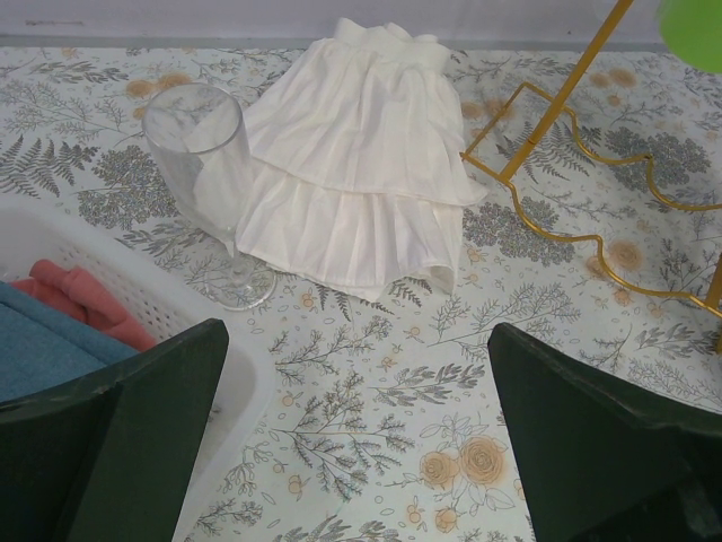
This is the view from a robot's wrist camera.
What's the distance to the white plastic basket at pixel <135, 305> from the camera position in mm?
325

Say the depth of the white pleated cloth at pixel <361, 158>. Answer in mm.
440

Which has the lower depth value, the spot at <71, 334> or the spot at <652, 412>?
spot at <652, 412>

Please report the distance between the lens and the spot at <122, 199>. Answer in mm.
447

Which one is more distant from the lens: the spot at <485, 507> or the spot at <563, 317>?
spot at <563, 317>

